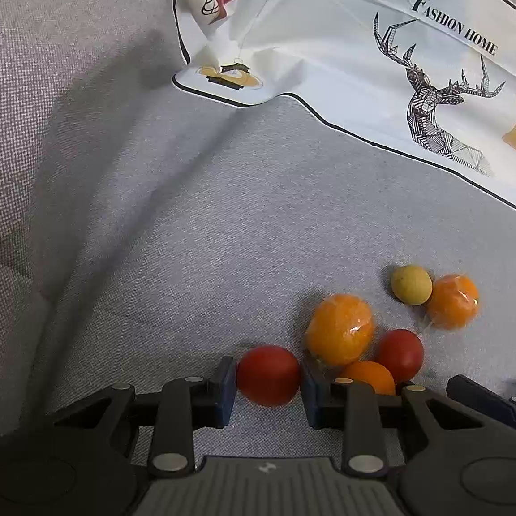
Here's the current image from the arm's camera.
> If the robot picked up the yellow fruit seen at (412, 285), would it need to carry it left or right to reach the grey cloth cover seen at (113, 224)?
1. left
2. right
1.
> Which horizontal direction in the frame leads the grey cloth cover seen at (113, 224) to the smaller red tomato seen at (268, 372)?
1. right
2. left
1.
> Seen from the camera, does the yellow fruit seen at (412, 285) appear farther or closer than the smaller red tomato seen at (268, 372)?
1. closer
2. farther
2.
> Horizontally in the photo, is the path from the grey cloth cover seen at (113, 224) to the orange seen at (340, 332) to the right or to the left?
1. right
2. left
1.
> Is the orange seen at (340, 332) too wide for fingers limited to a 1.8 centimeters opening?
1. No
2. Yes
2.
